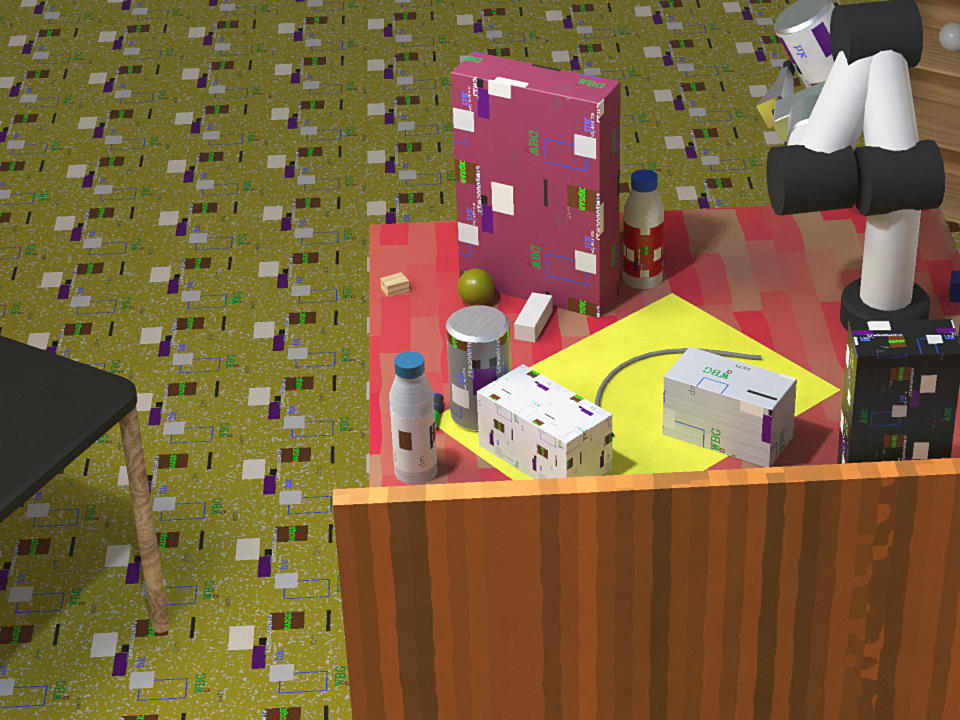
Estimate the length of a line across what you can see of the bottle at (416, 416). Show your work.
Real span ≈ 4.3 cm
Endpoints: (391, 418), (434, 416)
Span in the image = √((434 - 391)² + (418 - 416)²) = 43 px
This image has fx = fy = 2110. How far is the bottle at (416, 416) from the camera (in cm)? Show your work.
Distance = focal length · real span / span in the image = 2110 · 4.3 / 43 = 211.0 cm
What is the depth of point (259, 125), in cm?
463.3
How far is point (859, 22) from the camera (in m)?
2.249
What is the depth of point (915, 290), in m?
2.363
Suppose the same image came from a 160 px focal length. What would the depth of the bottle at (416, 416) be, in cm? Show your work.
Distance = focal length · real span / span in the image = 160 · 4.3 / 43 = 16.0 cm
